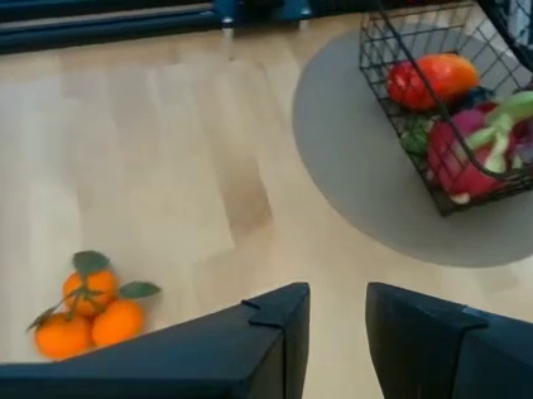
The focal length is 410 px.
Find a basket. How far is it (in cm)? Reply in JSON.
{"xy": [531, 49], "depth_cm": 61.4}
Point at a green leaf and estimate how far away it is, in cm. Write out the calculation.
Pixel: (138, 289)
Edges: (118, 290), (159, 290)
Span in the image = 159 - 118 = 41 px
Real span ~ 3.6 cm
Distance = focal length * real span / span in the image = 410 * 3.6 / 41 = 36.0 cm
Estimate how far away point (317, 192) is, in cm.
46.3
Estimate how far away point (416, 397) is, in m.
0.078
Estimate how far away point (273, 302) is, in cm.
8.0
